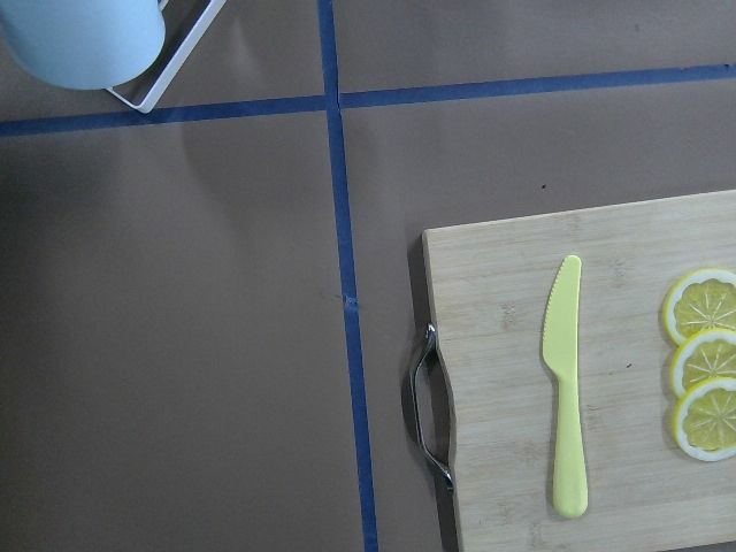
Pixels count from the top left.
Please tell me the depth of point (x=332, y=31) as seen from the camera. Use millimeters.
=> About 354 mm from the camera.
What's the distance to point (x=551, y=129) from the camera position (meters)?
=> Around 0.360 m.
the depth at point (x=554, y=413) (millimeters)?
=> That's 358 mm.
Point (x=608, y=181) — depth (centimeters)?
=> It's about 36.2 cm away.
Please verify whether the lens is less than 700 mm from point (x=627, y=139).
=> Yes
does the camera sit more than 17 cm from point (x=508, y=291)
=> Yes
